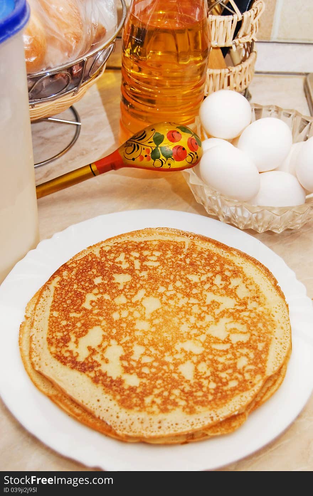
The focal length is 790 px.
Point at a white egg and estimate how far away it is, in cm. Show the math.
Pixel: (229, 172)
Opposite edges: (204, 153), (256, 192)
Span in pixels = sqrt((256 - 204)^2 + (192 - 153)^2) = 65 px
Physical span: about 6.0 cm
Depth = focal length * physical span / span in pixels = 790 * 6.0 / 65 = 72.9 cm
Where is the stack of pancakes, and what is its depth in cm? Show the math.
Pixel: (158, 337)
Opposite edges: (20, 339), (289, 335)
Span in pixels = sqrt((289 - 20)^2 + (339 - 335)^2) = 269 px
Physical span: about 21.6 cm
Depth = focal length * physical span / span in pixels = 790 * 21.6 / 269 = 63.4 cm
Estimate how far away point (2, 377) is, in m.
0.610
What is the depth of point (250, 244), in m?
0.725
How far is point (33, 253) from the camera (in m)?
0.697
